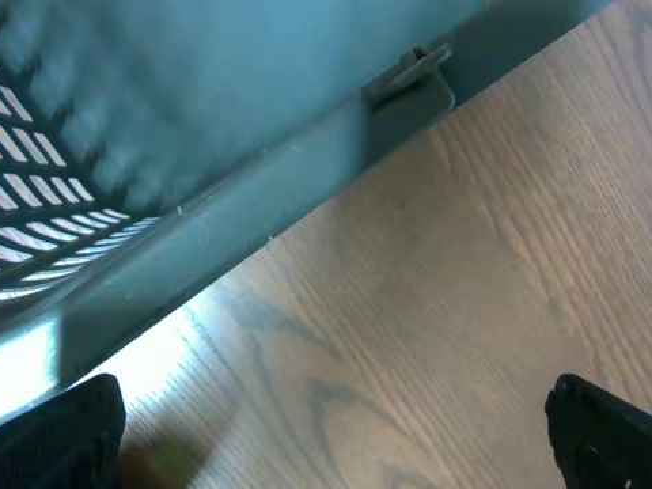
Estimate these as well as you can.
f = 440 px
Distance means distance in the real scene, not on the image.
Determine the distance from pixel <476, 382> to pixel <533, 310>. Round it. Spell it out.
Nine centimetres
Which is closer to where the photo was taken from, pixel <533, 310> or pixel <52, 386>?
Pixel <52, 386>
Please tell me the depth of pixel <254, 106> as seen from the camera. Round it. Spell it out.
Thirty-six centimetres
